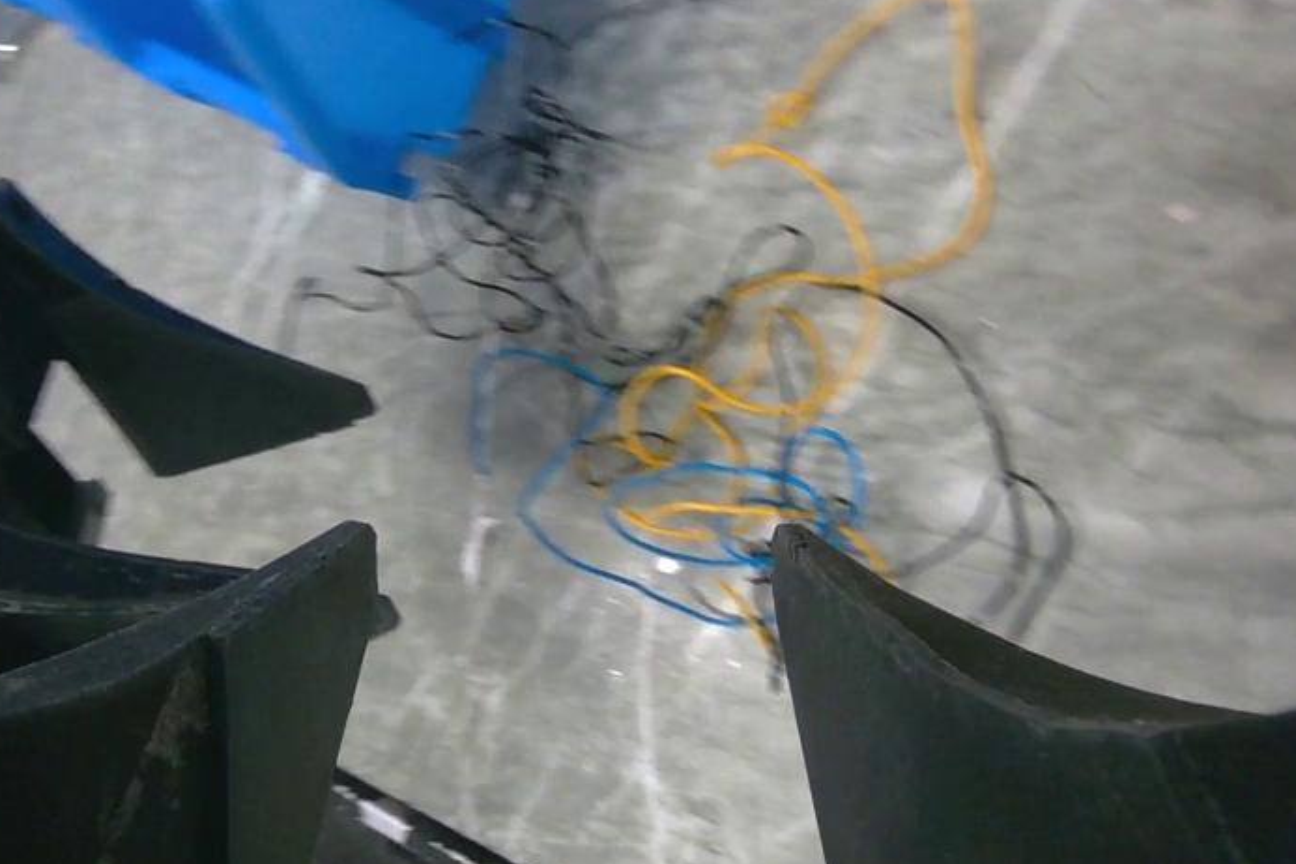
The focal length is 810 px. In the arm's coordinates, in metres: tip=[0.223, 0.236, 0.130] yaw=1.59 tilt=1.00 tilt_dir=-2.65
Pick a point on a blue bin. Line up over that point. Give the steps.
Blue bin: pixel (345, 66)
Spot straight below the gripper: (807, 490)
Error right in the image: about -0.120 m
Error up in the image: about 0.130 m
Image right, in the arm's axes = (cos(yaw), sin(yaw)) = (cos(1.59), sin(1.59)) = (-0.019, 1.000)
Image up, in the arm's axes = (-sin(yaw), cos(yaw)) = (-1.000, -0.019)
Move = error right * image right + error up * image up = -0.120 * (-0.019, 1.000) + 0.130 * (-1.000, -0.019) = (-0.128, -0.122) m
Target = tip + move = (0.223, 0.236) + (-0.128, -0.122) = (0.095, 0.114) m
Distance to move = sqrt((-0.128)^2 + (-0.122)^2) = 0.177 m
Lined up before the move (within 0.02 m)? 0.177 >= 0.02, so no
